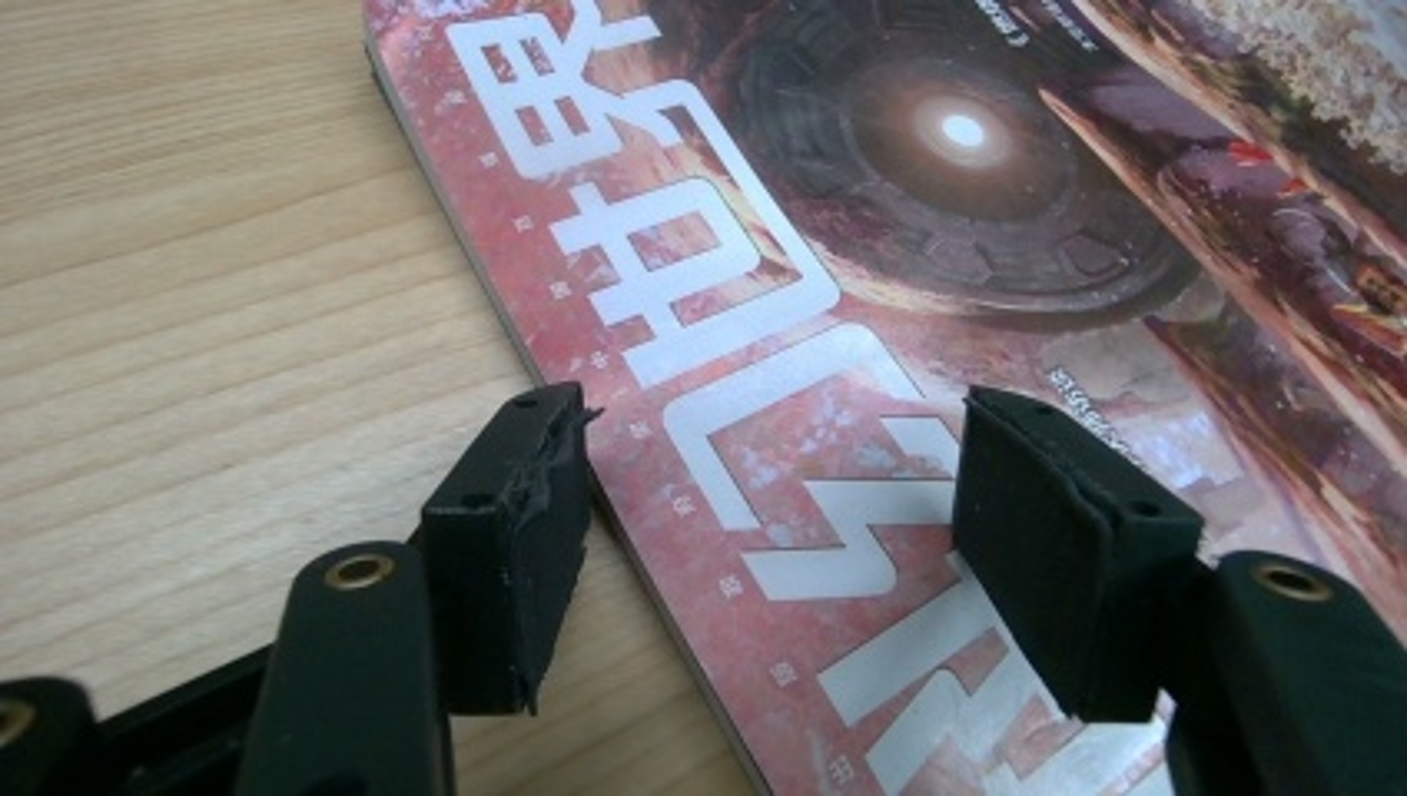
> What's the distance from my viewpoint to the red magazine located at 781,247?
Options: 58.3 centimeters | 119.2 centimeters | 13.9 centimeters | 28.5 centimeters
13.9 centimeters
